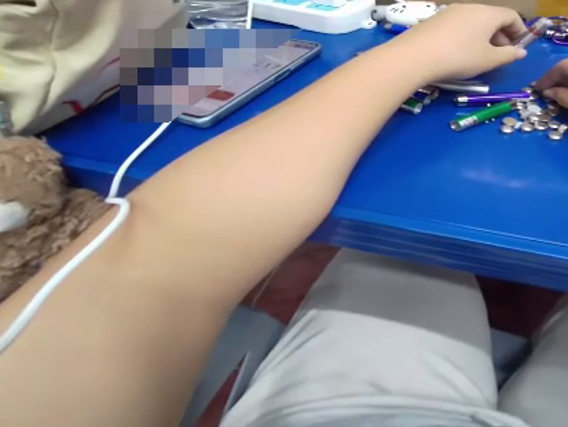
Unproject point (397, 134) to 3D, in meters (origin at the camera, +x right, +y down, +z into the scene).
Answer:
(0.080, -0.073, 0.307)

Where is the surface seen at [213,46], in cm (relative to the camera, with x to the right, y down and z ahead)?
(-6.7, -19.5, 38.8)

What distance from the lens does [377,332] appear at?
45.1 cm

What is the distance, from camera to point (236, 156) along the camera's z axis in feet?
0.74

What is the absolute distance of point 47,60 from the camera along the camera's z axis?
273 millimetres

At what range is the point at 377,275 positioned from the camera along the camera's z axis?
0.51m

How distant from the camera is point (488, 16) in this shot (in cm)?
24.7

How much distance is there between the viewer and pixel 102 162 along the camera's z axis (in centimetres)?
40.2

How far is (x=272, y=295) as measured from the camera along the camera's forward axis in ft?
3.67

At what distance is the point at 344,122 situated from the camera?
23.3cm

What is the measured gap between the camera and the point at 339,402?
1.393 feet

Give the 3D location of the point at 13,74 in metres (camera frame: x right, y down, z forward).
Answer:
(-0.148, -0.105, 0.276)
